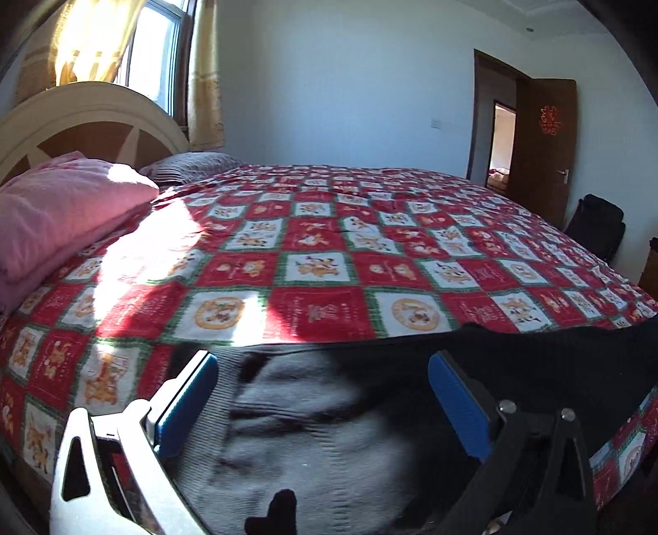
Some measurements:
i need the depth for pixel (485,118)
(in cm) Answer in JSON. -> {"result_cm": 326.3}
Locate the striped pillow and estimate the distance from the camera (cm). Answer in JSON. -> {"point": [193, 166], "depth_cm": 98.3}
